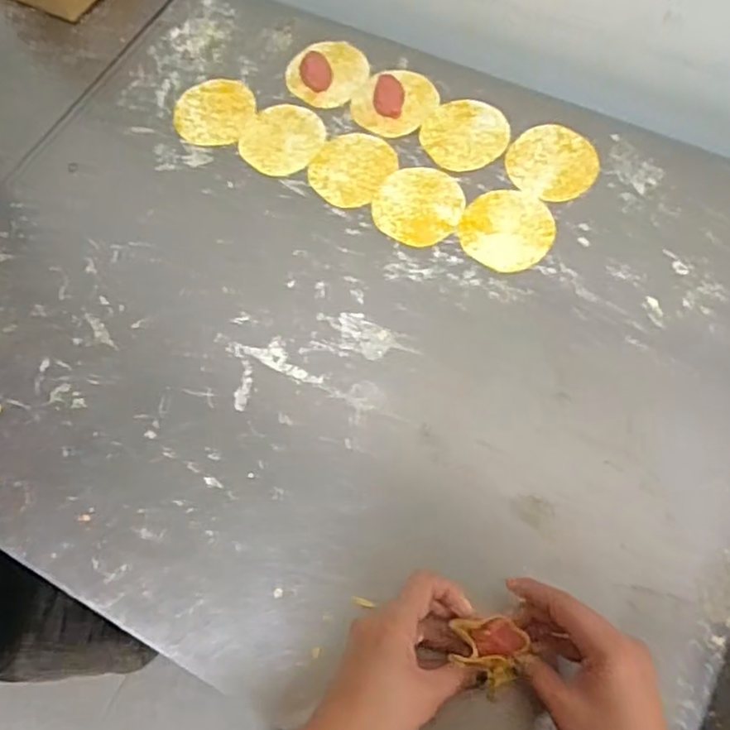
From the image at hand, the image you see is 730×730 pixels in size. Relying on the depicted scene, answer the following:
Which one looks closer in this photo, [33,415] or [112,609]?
[112,609]

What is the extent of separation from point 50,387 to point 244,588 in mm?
235

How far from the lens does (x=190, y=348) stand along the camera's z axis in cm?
56.1

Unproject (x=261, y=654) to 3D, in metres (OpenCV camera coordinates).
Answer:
(-0.072, 0.203, 0.463)

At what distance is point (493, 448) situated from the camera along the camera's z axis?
0.525 meters

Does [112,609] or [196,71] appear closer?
[112,609]

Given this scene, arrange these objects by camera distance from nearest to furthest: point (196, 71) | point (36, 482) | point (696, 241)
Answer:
point (36, 482)
point (696, 241)
point (196, 71)

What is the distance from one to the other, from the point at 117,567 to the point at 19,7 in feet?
2.100

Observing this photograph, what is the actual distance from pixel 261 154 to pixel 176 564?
38.8 cm

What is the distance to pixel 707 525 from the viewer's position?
0.485m

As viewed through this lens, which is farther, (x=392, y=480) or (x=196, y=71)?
(x=196, y=71)

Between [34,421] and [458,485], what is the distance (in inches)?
13.63

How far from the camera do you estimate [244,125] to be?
658 mm

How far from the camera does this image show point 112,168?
64.2 cm

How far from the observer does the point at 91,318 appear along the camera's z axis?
1.889 feet

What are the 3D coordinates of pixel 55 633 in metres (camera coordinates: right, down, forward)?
(-0.385, 0.333, 0.818)

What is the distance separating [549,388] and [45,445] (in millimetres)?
409

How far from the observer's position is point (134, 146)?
652 mm

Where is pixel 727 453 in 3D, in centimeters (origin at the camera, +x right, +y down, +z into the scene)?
(27.8, 6.8, 50.5)

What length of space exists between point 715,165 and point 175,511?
570 mm

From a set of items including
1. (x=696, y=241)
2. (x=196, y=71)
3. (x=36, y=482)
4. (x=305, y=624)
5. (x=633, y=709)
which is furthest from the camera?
(x=196, y=71)

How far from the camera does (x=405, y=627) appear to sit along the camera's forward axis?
40.4 cm

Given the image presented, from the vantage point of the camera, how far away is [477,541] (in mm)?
502
